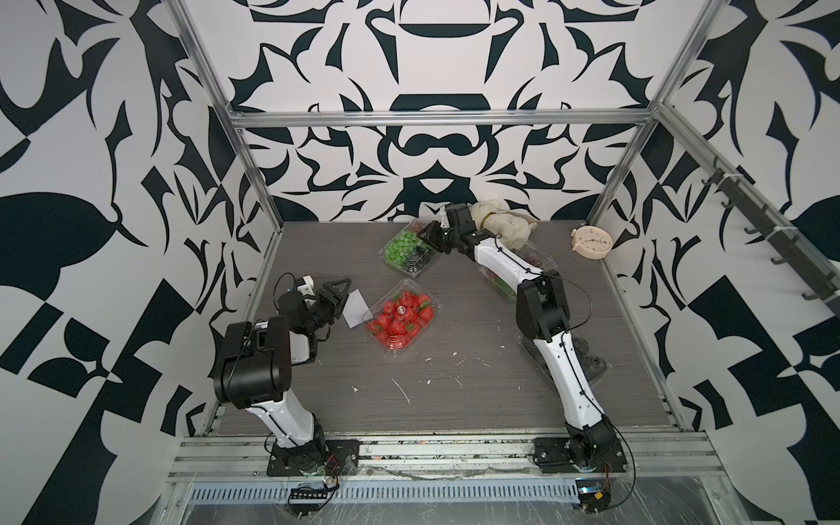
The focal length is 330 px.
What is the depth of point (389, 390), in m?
0.856
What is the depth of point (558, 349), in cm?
67.0
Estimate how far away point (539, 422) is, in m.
0.809
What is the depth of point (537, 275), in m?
0.676
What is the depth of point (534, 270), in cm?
69.1
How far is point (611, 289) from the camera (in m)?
1.085
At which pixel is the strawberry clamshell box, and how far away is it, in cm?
(408, 313), 90.7 cm
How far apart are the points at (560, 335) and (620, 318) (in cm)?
44.5
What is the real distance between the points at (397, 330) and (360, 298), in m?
0.189
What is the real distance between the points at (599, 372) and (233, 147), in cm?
117.4
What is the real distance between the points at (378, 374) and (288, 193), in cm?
70.3
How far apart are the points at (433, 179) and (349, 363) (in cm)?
64.2
